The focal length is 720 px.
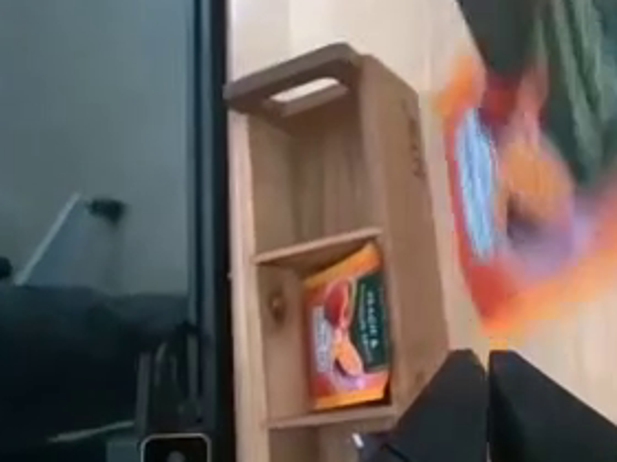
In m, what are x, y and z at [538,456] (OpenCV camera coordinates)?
(0.025, 0.024, 0.072)

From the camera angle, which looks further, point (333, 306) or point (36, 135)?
point (36, 135)

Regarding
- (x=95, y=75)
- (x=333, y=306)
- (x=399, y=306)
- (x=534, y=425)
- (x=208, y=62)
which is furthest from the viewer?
(x=95, y=75)

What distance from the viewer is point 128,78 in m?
1.78

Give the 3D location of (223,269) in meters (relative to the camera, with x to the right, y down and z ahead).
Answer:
(-0.046, 0.022, 0.417)

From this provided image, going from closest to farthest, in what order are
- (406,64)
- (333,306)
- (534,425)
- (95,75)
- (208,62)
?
(534,425) < (333,306) < (406,64) < (208,62) < (95,75)

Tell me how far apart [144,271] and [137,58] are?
1.713 feet

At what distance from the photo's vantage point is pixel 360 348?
309 mm

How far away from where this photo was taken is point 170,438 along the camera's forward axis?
361 mm

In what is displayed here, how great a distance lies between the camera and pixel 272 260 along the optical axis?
1.102 feet

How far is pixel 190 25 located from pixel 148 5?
1415 mm

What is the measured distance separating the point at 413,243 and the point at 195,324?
0.15m

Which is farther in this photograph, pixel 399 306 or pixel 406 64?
pixel 406 64

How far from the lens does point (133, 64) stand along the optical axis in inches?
70.06

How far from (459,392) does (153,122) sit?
167.0cm

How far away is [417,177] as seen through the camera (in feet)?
1.12

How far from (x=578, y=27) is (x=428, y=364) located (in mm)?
200

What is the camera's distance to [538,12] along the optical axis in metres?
0.13

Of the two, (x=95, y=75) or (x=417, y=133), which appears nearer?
(x=417, y=133)

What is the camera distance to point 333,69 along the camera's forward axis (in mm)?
326

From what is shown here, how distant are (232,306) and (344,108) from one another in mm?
131

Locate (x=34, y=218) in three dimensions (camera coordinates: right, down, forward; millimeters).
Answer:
(-661, -25, 1872)

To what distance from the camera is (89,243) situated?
1738 mm
